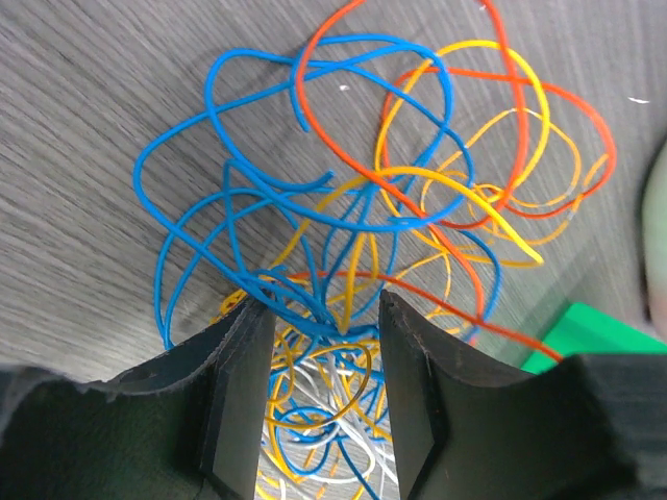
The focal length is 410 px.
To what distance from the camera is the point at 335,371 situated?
0.160 metres

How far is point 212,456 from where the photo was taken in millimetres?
73

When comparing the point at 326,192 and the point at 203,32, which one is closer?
the point at 203,32

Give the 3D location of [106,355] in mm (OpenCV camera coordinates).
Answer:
(-78, 36, 140)

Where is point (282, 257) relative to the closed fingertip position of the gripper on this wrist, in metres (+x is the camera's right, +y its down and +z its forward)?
(-0.016, -0.016, 0.008)

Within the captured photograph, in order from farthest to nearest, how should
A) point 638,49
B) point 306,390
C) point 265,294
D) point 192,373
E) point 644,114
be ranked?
point 644,114, point 638,49, point 306,390, point 265,294, point 192,373

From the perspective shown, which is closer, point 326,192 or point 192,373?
point 192,373

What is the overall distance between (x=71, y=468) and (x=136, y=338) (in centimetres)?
11.2

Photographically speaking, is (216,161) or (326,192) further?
(326,192)

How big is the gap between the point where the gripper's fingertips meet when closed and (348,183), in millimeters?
45

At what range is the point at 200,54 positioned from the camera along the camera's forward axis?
0.391 ft

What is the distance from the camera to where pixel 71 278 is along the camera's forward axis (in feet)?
0.408

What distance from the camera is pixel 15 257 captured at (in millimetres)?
115

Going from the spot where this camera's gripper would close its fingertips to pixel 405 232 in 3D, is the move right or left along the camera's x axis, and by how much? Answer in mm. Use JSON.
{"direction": "right", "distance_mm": 37}

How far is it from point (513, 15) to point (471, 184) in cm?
7.4

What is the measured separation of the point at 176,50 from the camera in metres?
0.116

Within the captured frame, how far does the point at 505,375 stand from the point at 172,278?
4.37 inches

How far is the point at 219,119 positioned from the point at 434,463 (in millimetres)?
112

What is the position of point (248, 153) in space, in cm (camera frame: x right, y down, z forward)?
(-2.9, -3.3, 13.8)

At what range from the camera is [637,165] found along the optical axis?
0.936ft

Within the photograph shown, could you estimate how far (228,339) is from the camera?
0.322ft

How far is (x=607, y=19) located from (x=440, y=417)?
0.238 m

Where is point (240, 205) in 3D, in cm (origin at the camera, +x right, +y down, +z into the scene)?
(-3.3, -1.6, 14.4)

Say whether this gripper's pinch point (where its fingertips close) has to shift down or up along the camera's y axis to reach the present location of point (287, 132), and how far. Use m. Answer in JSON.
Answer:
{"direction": "up", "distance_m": 0.060}

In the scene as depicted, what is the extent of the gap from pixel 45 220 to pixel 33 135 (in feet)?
0.077

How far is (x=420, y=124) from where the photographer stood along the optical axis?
172mm

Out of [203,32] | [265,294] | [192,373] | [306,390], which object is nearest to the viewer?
[192,373]
